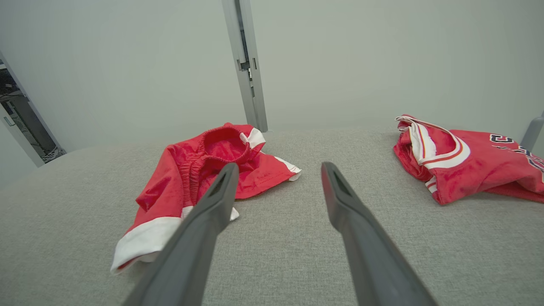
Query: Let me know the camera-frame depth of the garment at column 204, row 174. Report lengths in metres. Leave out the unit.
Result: 0.288
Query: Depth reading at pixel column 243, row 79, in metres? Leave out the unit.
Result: 0.720
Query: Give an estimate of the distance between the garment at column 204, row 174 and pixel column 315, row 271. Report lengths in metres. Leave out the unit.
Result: 0.182
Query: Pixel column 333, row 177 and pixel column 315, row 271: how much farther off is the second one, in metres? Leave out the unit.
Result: 0.102
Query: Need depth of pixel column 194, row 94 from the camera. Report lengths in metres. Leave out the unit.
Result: 0.765
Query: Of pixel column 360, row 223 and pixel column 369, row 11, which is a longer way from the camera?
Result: pixel column 369, row 11
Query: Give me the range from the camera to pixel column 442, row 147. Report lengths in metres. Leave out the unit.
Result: 0.291
